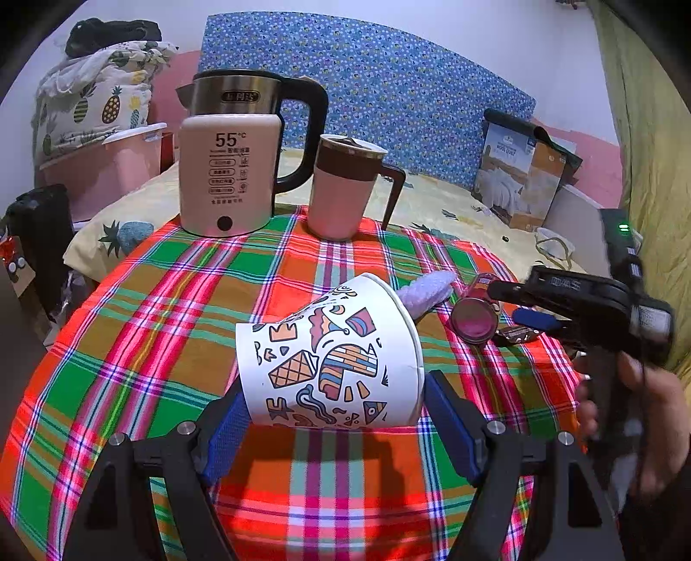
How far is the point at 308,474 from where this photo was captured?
132 mm

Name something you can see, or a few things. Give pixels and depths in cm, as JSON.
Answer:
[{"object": "printed paper cup", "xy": [328, 358], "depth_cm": 10.5}]

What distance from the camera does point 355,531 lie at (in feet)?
0.353

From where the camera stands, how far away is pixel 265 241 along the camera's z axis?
0.317 m

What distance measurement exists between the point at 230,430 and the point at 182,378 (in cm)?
10.7

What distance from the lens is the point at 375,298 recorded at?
0.125 m

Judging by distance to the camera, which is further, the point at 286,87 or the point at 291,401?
the point at 286,87

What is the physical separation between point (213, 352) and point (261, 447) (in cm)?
8.2

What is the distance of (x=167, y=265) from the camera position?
24.4 cm

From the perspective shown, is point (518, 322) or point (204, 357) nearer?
point (204, 357)

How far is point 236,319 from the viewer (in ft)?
0.692

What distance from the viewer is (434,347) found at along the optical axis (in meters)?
0.234

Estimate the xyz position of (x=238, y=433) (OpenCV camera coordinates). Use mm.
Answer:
(-39, 49, 85)

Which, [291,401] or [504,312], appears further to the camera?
[504,312]

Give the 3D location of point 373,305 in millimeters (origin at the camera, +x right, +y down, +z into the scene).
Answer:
(14, 2, 122)

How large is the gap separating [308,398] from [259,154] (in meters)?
0.293

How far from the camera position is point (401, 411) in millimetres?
108

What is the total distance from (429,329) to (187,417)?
22.3 centimetres
